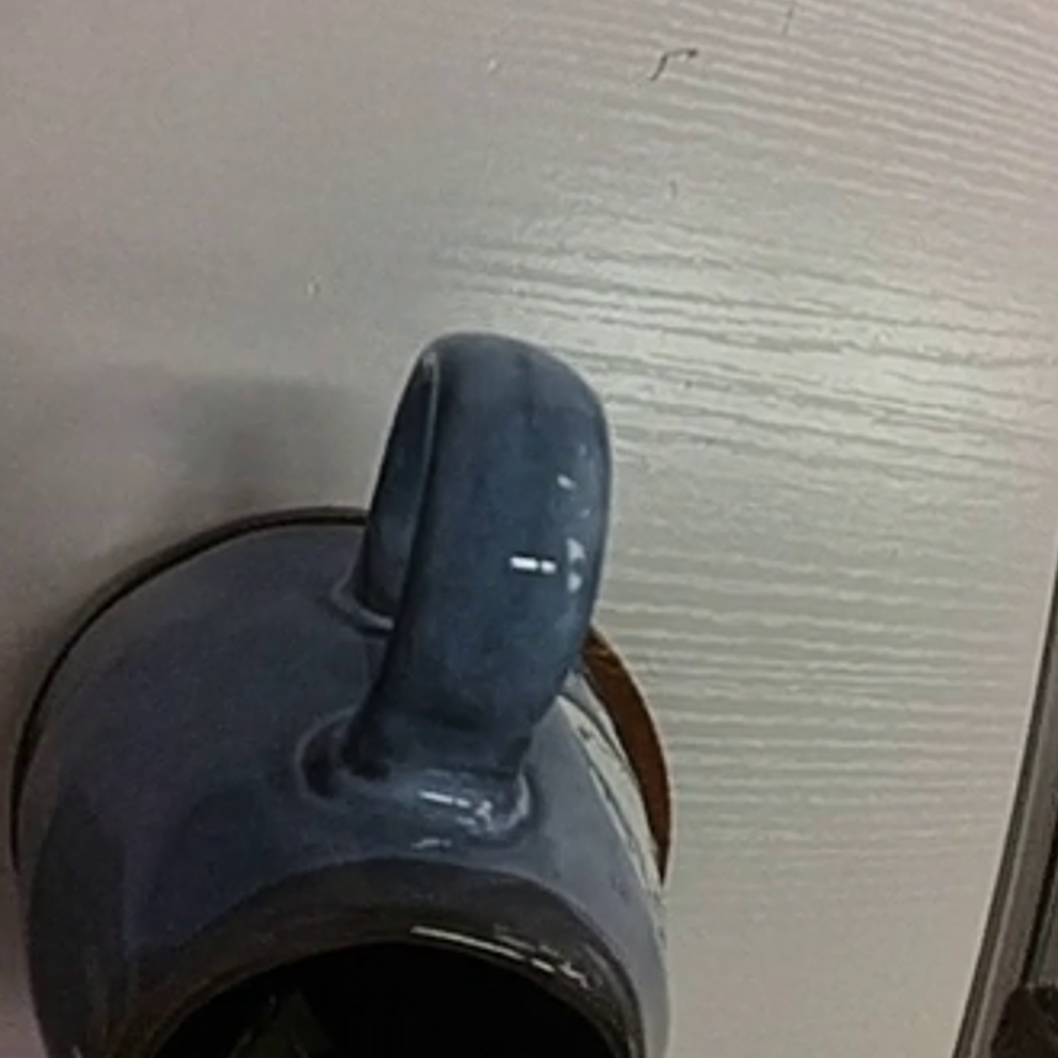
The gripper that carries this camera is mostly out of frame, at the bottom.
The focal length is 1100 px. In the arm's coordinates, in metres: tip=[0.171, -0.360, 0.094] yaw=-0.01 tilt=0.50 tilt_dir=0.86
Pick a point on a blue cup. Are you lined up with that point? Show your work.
Blue cup: at (325, 761)
Going straight down, the gripper lands at: (658, 1052)
Gap right in the image ≈ -0.027 m
Gap up in the image ≈ 0.029 m
Image right, in the arm's axes = (cos(yaw), sin(yaw)) = (cos(-0.01), sin(-0.01)) = (1.000, -0.010)
Image up, in the arm's axes = (-sin(yaw), cos(yaw)) = (0.010, 1.000)
Move = gap right × image right + gap up × image up = -0.027 × (1.000, -0.010) + 0.029 × (0.010, 1.000) = (-0.027, 0.029) m
New position = tip + move = (0.171, -0.360) + (-0.027, 0.029) = (0.144, -0.331) m
Length of the move = √((-0.027)² + 0.029²) = 0.040 m
Lined up (within 0.02 m)? 0.040 ≥ 0.02, so no
